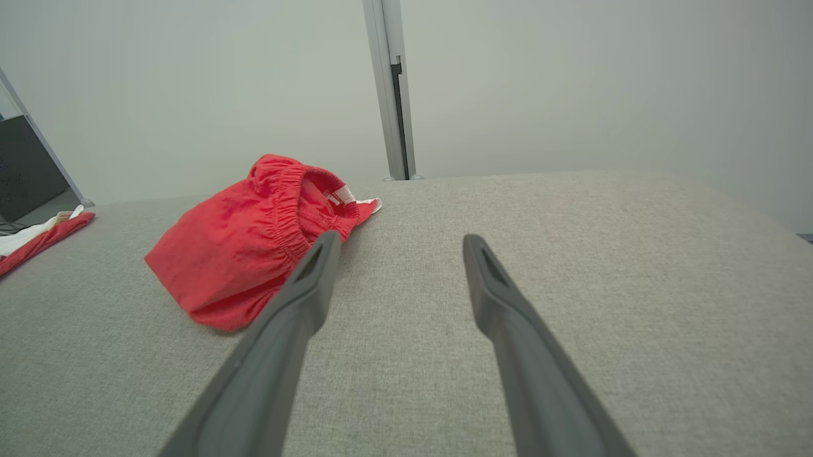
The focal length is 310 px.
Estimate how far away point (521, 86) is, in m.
0.602
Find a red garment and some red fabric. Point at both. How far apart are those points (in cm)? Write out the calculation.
Red garment: at (224, 259), depth ≈ 20.0 cm
Red fabric: at (60, 230), depth ≈ 40.3 cm
Difference across the image ≈ 35.6 cm
Depth difference = 40.3 - 20.0 = 20.3 cm
Distance = sqrt(difference across the image^2 + depth difference^2) = sqrt(35.6^2 + 20.3^2) = 41.0 cm
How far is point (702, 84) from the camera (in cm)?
55.0
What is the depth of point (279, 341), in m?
0.066
